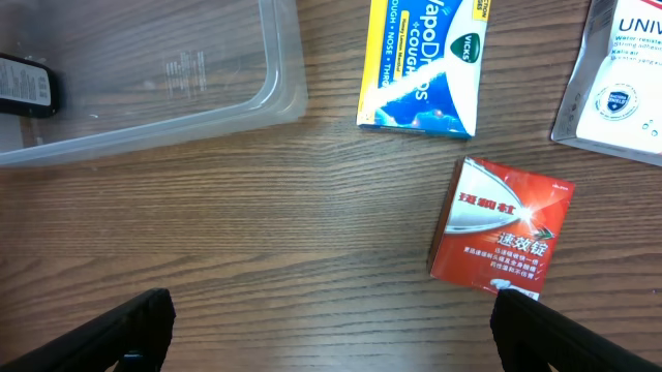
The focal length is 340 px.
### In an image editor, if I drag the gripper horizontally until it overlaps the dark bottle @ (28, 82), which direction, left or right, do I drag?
Left

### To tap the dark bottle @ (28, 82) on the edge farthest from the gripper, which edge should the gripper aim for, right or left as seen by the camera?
Left

